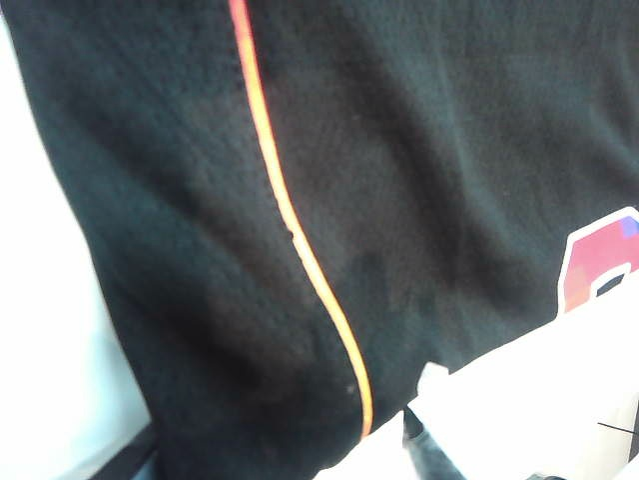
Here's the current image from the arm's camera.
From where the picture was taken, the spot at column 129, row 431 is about 0.097 m away.
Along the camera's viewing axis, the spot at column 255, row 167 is 0.092 m out.
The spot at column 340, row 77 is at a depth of 0.102 m.
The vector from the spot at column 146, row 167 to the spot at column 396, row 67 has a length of 0.061 m.
